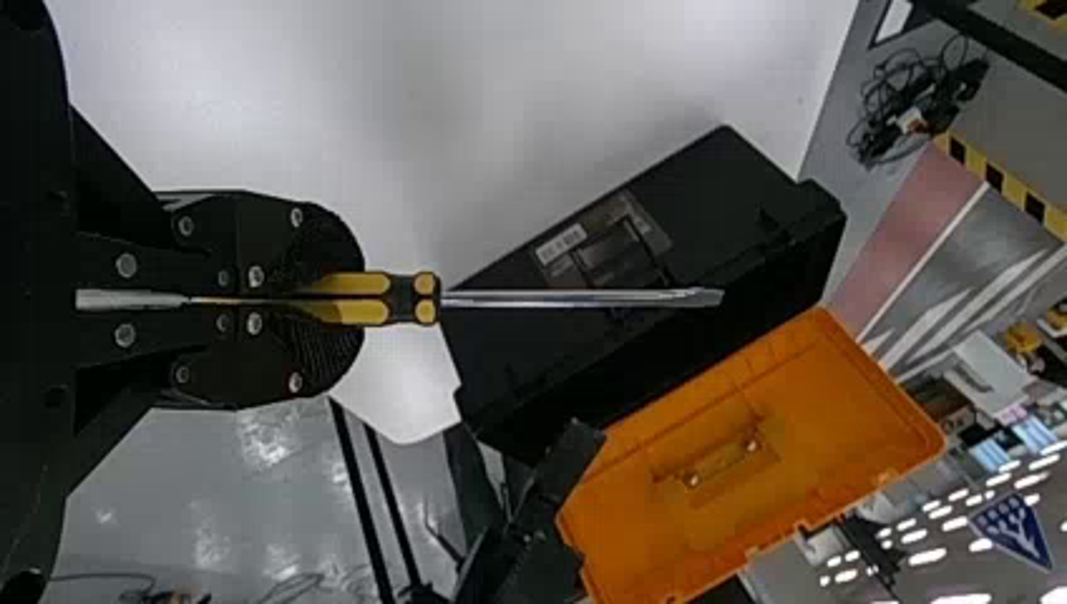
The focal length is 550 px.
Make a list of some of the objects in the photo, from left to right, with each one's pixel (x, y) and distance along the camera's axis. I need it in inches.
1. black and orange toolbox: [738, 426]; 22.8 in
2. black cable bundle: [904, 79]; 76.9 in

